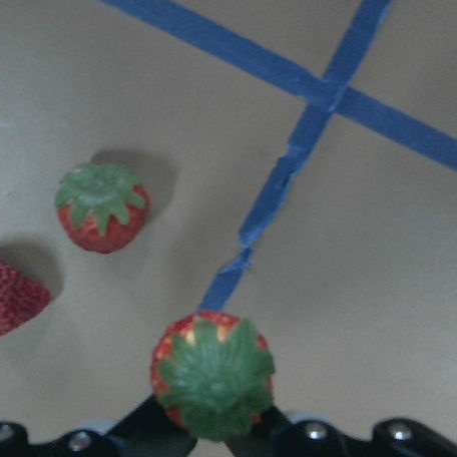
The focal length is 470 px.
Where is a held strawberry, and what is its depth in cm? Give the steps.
Location: (212, 376)
Edge pixels: (208, 440), (216, 312)
Span in the image = sqrt((216 - 208)^2 + (440 - 312)^2) = 128 px
Real span: about 3.2 cm
Depth = focal length * real span / span in the image = 470 * 3.2 / 128 = 11.8 cm
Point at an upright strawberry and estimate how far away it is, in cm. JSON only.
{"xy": [100, 206], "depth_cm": 14.9}
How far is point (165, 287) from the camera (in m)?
0.188
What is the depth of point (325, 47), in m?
0.157
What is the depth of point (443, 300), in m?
0.186
